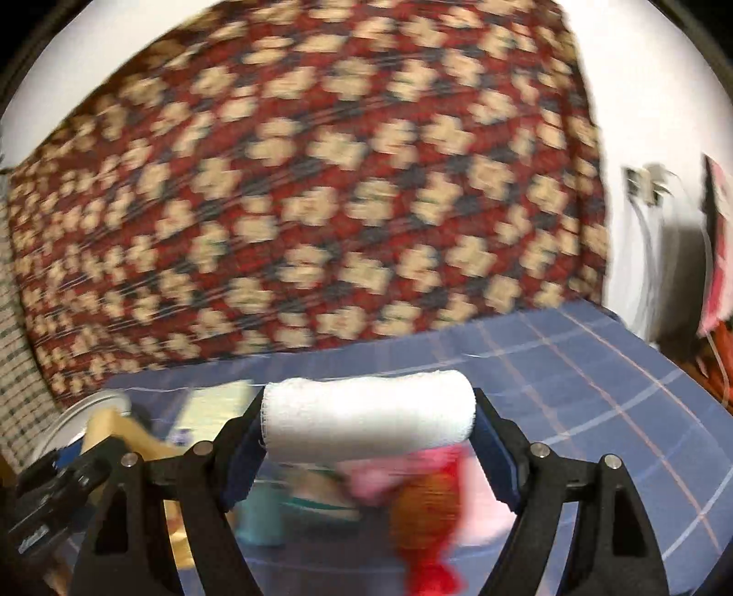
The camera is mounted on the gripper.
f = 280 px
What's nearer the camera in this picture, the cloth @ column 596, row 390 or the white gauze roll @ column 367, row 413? Pretty sure it's the white gauze roll.
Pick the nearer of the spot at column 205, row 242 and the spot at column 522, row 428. The spot at column 522, row 428 is closer to the camera.
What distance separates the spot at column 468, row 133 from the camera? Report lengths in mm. Close to 373 mm.
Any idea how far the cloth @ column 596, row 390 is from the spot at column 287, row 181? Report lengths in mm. roughly 521 mm
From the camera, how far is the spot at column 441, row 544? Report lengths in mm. Close to 137 mm.
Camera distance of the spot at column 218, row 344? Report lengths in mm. It's roughly 488 mm from the lens.
